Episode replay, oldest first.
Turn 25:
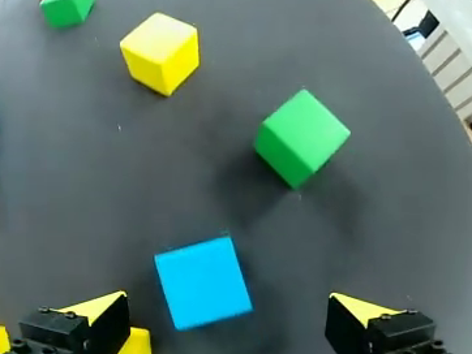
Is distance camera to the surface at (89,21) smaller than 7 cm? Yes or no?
No.
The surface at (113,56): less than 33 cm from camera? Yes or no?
Yes.
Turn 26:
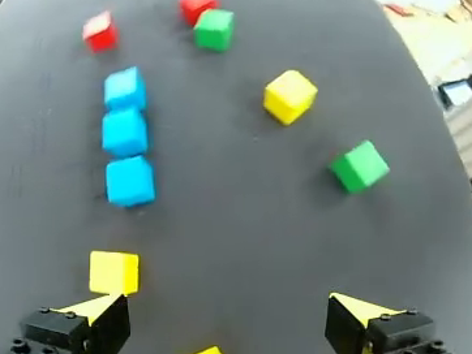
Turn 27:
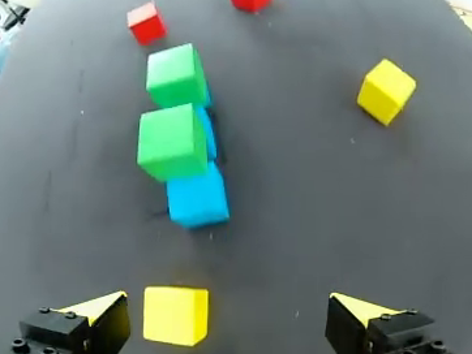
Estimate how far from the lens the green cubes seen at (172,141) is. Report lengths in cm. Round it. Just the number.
13
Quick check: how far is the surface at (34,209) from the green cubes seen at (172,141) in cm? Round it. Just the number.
18
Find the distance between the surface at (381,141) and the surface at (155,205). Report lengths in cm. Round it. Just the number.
17
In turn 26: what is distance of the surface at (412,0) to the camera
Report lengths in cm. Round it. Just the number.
130
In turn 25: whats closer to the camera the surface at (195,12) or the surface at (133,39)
surface at (133,39)
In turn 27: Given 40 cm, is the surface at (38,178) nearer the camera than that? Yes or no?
Yes.
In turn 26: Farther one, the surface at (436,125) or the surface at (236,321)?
surface at (436,125)
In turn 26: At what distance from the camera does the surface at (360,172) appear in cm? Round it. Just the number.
20
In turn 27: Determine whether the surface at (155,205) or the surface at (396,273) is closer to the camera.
surface at (396,273)
